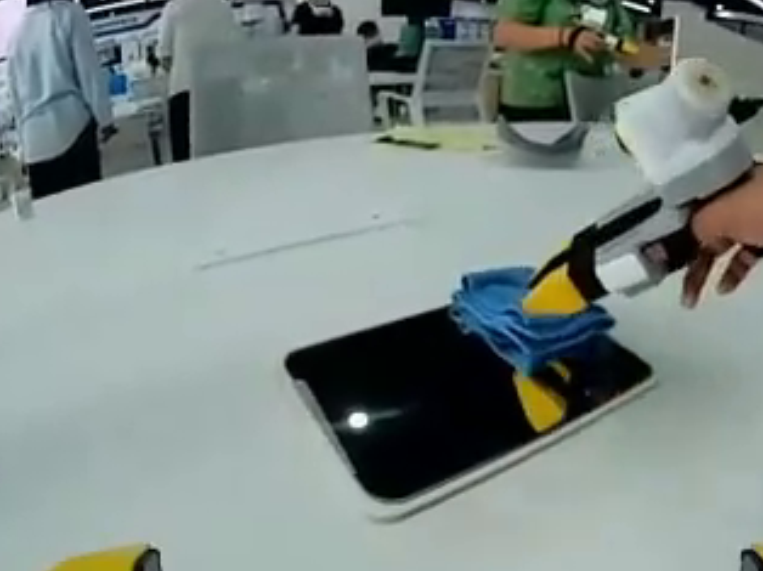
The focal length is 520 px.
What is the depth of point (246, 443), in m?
0.296
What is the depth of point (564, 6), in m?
1.349
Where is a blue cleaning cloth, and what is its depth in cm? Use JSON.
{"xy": [489, 300], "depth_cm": 37.8}
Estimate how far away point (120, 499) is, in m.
0.247
